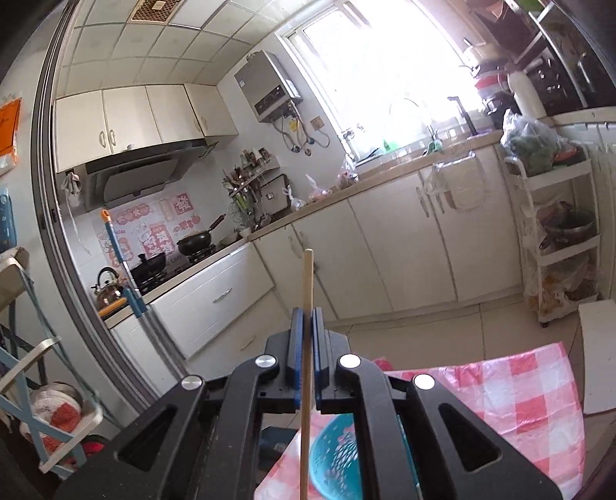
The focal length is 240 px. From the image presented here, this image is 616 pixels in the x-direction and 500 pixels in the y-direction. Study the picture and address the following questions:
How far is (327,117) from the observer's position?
4.817 feet

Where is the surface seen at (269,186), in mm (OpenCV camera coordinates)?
(-310, -571, 1835)

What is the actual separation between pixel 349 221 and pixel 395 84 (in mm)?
1055

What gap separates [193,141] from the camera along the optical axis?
1377 millimetres

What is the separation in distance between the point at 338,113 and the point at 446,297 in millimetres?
1400

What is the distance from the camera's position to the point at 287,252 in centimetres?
141.9

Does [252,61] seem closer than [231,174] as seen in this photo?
Yes

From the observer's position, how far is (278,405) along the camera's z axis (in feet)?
0.226

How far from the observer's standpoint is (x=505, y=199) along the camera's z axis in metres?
0.711

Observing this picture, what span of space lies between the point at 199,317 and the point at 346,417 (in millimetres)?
1074

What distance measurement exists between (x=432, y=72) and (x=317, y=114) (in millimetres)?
900

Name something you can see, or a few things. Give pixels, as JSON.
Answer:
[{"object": "white rack", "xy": [554, 239]}, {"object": "single wooden chopstick", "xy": [307, 277]}, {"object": "teal holder", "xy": [335, 462]}]

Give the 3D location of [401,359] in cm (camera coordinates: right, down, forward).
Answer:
(44.0, 47.8, 97.5)

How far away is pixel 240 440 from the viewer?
46 millimetres

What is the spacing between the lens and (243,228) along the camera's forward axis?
1.987 metres

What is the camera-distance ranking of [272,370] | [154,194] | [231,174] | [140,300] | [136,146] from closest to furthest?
[272,370]
[140,300]
[136,146]
[154,194]
[231,174]

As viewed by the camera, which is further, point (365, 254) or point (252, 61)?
point (252, 61)

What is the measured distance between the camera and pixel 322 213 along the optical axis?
1.204 metres
